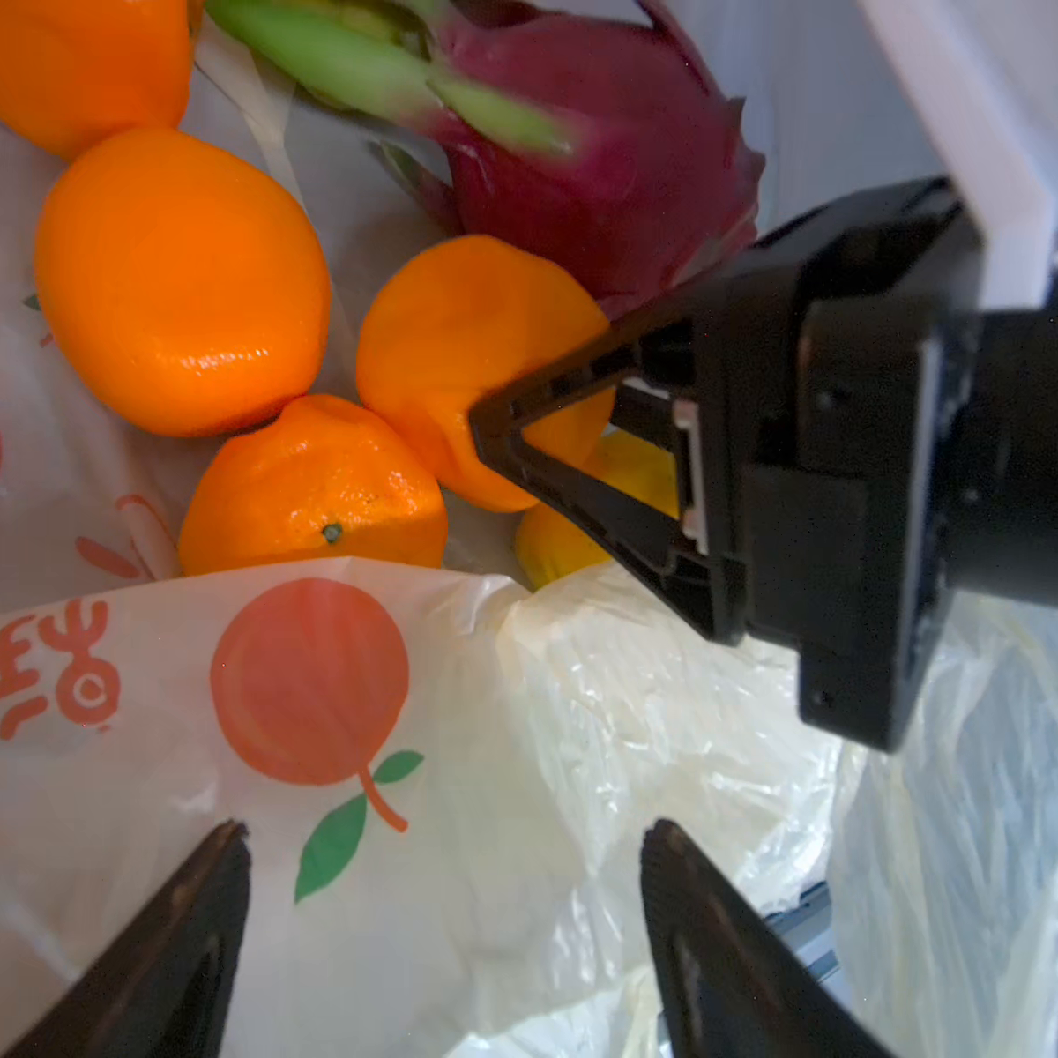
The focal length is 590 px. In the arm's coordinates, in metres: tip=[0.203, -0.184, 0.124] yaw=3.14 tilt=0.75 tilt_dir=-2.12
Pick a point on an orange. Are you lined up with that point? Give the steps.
Orange: at (178, 251)
Where the gripper would land, going straight down: (380, 796)
Gap right in the picture ≈ -0.045 m
Gap up in the picture ≈ 0.116 m
Picture right, in the arm's axes = (cos(yaw), sin(yaw)) = (cos(3.14), sin(3.14)) = (-1.000, 0.002)
Picture up, in the arm's axes = (-sin(yaw), cos(yaw)) = (-0.002, -1.000)
Move = gap right × picture right + gap up × picture up = -0.045 × (-1.000, 0.002) + 0.116 × (-0.002, -1.000) = (0.045, -0.116) m
Target = tip + move = (0.203, -0.184) + (0.045, -0.116) = (0.248, -0.300) m
Distance to move = √(0.045² + (-0.116)²) = 0.124 m
Lined up (within 0.02 m)? 0.124 ≥ 0.02, so no
